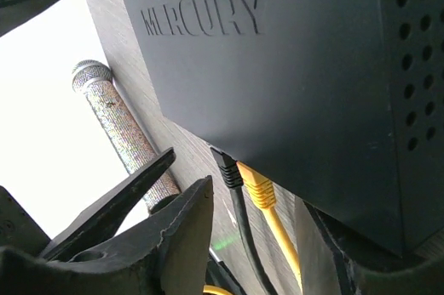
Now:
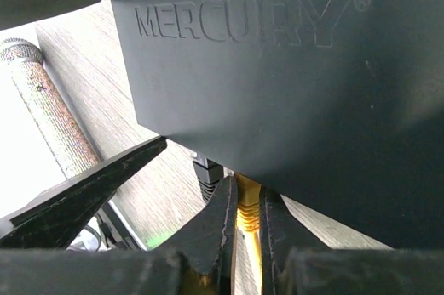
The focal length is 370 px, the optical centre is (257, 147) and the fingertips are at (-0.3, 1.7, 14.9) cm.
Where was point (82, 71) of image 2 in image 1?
[140, 85]
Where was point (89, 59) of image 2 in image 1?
[143, 72]
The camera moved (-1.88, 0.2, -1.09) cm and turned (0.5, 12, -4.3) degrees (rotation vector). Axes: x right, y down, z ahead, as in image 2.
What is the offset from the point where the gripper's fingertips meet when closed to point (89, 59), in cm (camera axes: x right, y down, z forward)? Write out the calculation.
Same point in image 1: (143, 72)
Lens distortion: small
Corrected for the turn = (143, 72) rotated by (-0.5, -12, 4.3) degrees = (58, 56)
Shift in x = 58 - 89 = -31 px
Pixels from centre = 58 - 257 = -199 px
Depth = (focal length × move right - pixels from centre × move ahead) / shift = (370 × (-1.88) - (-199) × (-1.09)) / (-31) = (-695.6 - 216.91) / (-31) = -912.51 / (-31) = 29.4 cm
Right of the camera = (x - centre x) × depth / focal length = (89 - 257) × 29.4 / 370 = -13.3 cm
Down from the camera = (y - centre y) × depth / focal length = (59 - 147) × 29.4 / 370 = -7.0 cm
Offset = (right, down, depth) - fingertips = (-13.3, -7.0, 29.4) - (-0.3, 1.7, 14.9) = (-13.0, -8.7, 14.5) cm
Between the fingers? no
